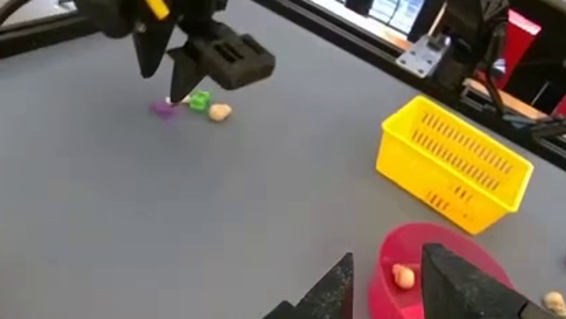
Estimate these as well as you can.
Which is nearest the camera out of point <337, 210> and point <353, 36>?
point <337, 210>
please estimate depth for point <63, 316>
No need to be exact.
27 centimeters
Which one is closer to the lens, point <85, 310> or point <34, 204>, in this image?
point <85, 310>
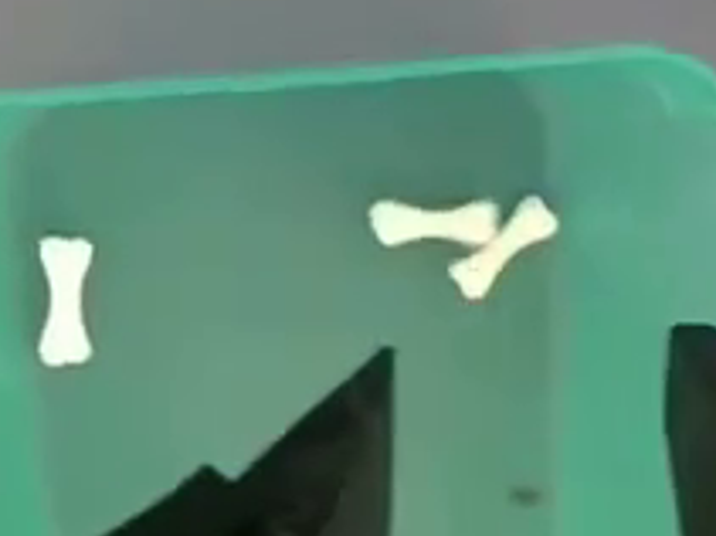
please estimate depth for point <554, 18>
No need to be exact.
22 centimeters
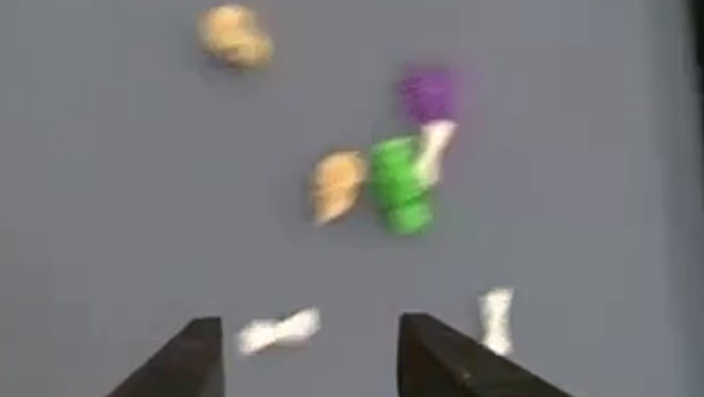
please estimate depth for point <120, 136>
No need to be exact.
24 centimeters
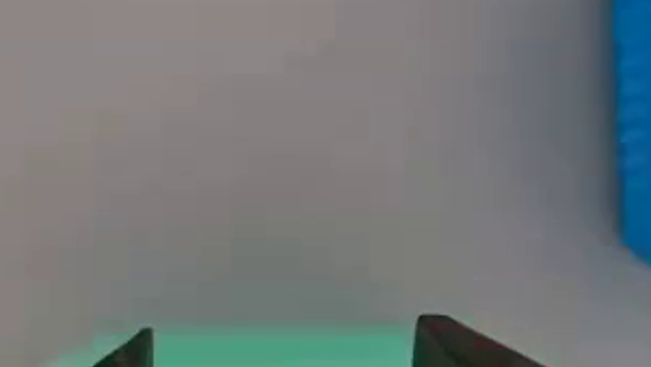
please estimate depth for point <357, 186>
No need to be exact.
22 centimeters
